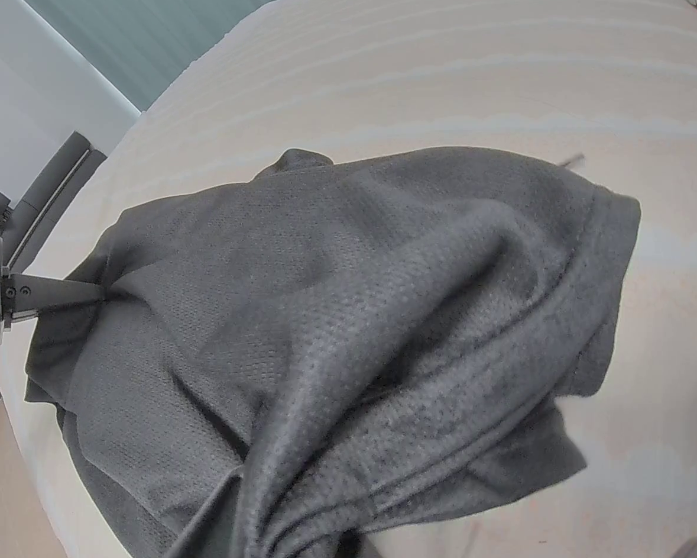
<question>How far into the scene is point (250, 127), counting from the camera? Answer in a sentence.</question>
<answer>It's 26.6 centimetres away.</answer>
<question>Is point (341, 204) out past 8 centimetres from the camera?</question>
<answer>Yes</answer>
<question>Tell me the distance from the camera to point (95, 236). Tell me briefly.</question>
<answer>About 30.7 centimetres from the camera.</answer>
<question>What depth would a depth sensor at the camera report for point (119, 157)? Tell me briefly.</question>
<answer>Looks like 50.1 centimetres.</answer>
